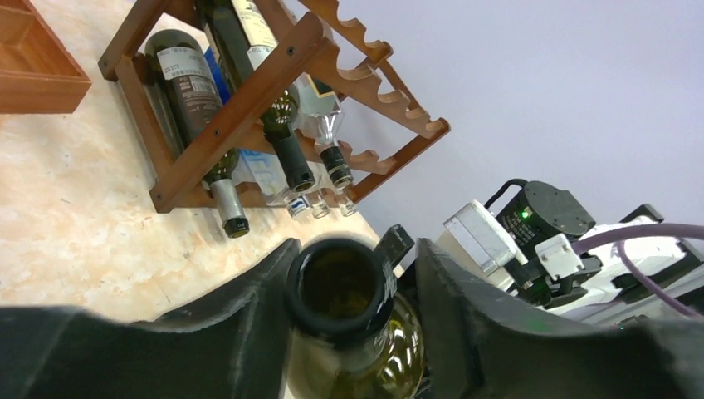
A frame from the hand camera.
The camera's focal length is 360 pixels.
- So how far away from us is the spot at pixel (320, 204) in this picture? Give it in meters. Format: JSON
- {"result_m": 0.610}
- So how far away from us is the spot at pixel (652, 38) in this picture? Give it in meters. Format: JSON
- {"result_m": 0.640}
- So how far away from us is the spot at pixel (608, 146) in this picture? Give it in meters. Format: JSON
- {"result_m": 0.697}
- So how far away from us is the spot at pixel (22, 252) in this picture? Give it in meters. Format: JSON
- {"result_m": 0.278}
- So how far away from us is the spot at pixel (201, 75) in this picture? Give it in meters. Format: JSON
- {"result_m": 0.460}
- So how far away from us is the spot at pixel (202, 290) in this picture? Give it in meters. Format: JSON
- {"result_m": 0.381}
